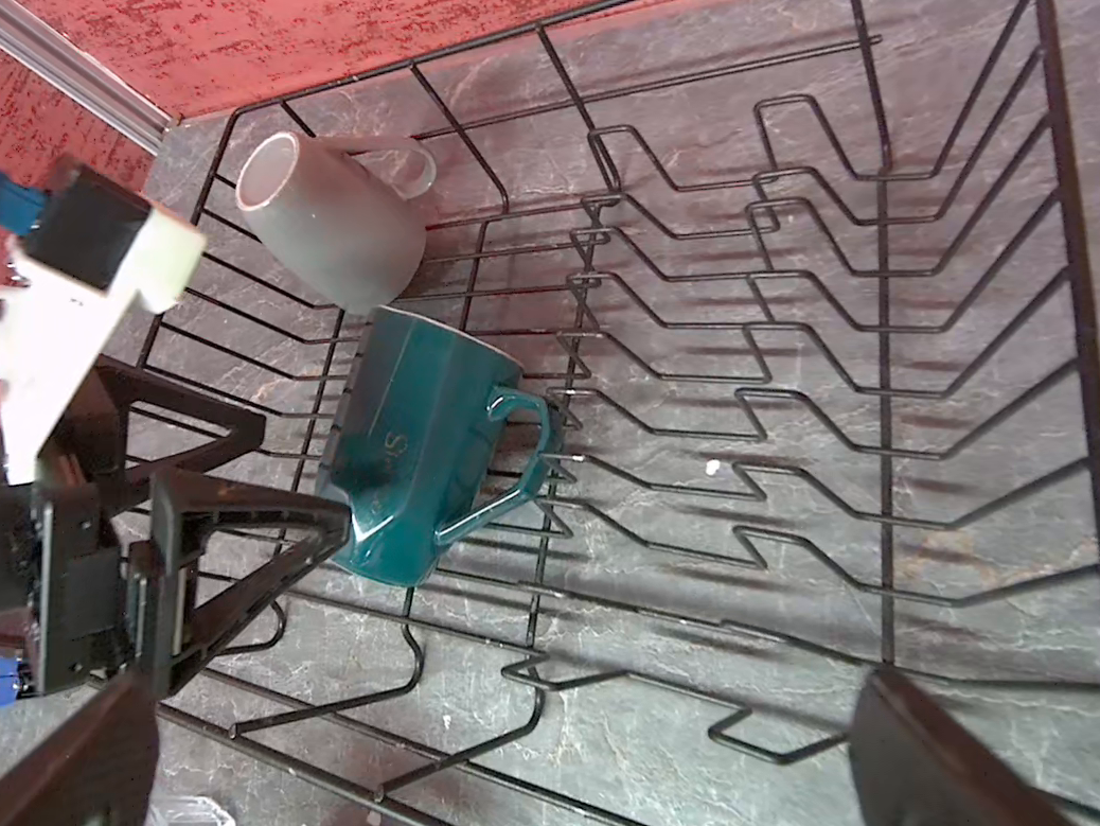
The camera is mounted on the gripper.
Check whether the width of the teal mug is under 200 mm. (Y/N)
Y

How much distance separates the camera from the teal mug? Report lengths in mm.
~334 mm

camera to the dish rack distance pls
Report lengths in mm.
~376 mm

